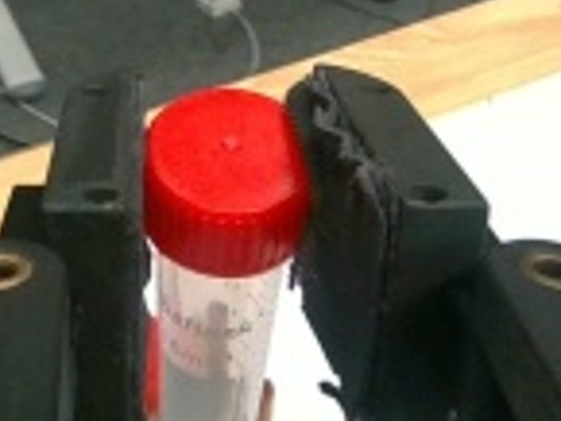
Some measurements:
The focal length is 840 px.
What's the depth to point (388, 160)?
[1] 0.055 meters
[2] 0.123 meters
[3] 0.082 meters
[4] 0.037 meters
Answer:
3
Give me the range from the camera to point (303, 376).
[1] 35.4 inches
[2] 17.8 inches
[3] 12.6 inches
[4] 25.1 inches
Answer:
3
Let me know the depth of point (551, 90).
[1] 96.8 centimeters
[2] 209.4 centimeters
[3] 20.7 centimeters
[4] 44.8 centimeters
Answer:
4
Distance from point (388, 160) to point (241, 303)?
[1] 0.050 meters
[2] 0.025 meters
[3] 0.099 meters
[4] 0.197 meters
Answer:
2
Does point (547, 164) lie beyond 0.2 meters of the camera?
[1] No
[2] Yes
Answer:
2
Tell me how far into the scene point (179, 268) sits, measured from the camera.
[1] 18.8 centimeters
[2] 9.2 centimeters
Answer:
2
